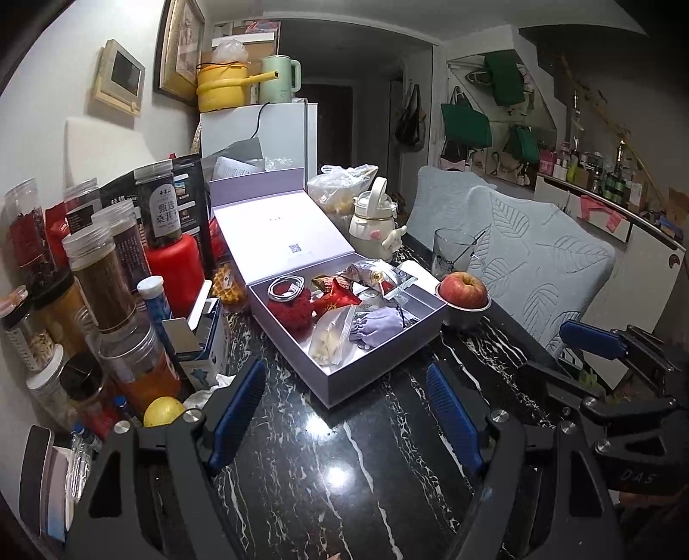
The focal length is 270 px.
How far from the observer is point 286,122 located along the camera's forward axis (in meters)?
0.92

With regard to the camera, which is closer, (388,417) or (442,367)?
(442,367)

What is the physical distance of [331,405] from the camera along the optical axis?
0.928 ft

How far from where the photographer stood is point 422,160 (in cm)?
201.6

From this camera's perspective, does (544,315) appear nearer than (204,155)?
Yes

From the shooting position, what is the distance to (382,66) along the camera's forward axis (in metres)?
2.23

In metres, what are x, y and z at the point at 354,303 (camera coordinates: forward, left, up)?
(0.380, -0.016, -0.017)

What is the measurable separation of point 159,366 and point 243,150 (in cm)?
57.9

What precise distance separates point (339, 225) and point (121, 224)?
1.623 feet

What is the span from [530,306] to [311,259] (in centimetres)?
48.5

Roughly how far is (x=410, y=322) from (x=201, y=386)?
0.30m

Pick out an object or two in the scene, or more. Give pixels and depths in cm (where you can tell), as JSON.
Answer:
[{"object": "red knitted pouch", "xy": [290, 308], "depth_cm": 36.5}, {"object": "clear zip bag", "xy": [329, 338]}, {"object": "lilac drawstring pouch", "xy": [379, 325], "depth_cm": 34.6}]

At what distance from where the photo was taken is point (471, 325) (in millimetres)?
386

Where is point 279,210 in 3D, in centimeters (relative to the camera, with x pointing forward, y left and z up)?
(52.1, 13.3, 17.0)

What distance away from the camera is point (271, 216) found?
0.50 meters

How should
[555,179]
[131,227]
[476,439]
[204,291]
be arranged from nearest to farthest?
[476,439]
[131,227]
[204,291]
[555,179]

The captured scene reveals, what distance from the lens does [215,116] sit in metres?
0.81

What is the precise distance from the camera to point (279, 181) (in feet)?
1.78
